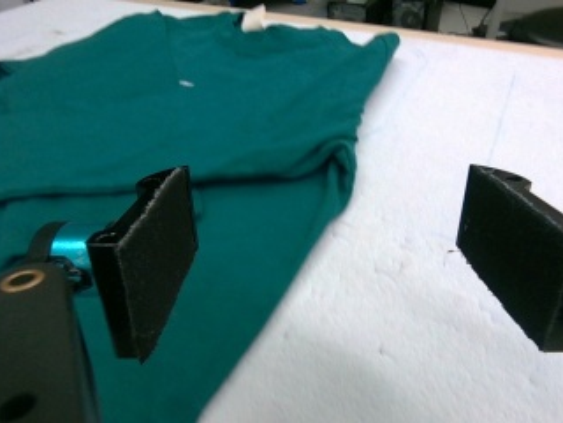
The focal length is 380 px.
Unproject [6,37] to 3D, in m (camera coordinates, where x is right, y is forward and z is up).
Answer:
(-0.333, 0.474, 0.210)

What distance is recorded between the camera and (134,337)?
0.08 m

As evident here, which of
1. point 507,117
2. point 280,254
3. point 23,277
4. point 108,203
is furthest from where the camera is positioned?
point 507,117

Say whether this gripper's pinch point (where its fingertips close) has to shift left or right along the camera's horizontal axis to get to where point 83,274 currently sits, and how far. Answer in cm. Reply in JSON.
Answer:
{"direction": "left", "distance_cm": 5.3}

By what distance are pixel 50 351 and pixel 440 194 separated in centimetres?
19.7

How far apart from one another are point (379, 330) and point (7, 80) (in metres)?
0.37

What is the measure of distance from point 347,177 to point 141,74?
0.759 ft

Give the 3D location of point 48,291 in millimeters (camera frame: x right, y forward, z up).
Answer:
(-39, 65, -13)

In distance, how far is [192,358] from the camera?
15.0cm

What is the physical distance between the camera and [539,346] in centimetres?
7.8

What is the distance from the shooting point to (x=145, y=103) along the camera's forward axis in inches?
12.00

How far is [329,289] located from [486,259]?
84 mm

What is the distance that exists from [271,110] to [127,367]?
0.20 metres

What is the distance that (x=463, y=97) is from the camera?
28.2cm

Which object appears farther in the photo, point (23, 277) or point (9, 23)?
point (9, 23)

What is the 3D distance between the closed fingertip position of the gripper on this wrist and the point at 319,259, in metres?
0.07

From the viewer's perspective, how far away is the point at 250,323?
0.16m

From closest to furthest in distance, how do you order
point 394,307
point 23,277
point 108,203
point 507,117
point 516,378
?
point 23,277 < point 516,378 < point 394,307 < point 108,203 < point 507,117

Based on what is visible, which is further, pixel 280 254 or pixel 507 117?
pixel 507 117

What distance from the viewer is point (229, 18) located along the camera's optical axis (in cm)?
41.8

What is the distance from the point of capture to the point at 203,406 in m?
0.14

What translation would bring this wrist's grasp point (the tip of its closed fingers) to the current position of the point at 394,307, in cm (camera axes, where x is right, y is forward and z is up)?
(3.5, 4.8, -3.4)

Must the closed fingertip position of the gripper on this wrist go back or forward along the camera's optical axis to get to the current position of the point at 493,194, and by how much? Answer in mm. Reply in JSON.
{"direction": "back", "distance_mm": 21}

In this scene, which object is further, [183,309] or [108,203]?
[108,203]

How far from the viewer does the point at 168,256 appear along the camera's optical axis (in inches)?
3.59

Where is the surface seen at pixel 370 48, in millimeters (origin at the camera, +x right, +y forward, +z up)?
(81, 341, 147)

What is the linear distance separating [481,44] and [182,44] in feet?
0.96
